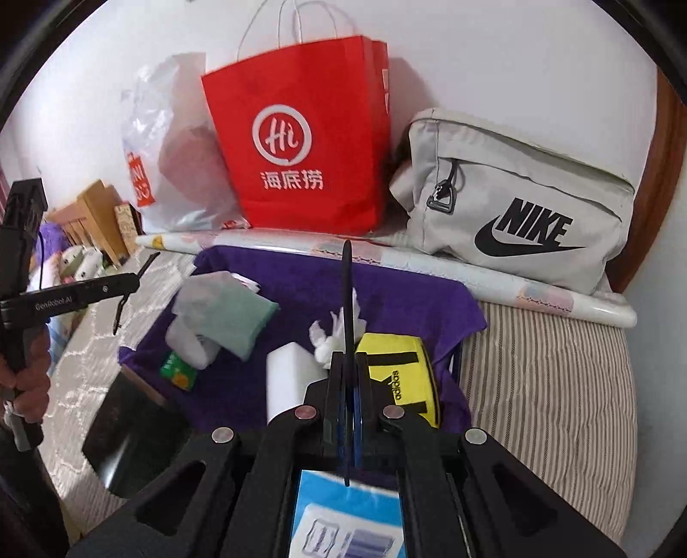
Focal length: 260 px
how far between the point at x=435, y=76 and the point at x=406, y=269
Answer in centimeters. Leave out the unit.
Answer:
28.5
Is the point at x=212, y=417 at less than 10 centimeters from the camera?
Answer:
no
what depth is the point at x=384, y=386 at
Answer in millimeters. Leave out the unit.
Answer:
96
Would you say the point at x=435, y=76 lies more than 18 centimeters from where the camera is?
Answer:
yes
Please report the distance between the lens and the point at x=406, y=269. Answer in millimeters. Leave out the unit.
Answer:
280
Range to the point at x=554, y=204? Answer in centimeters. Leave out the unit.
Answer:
21.5
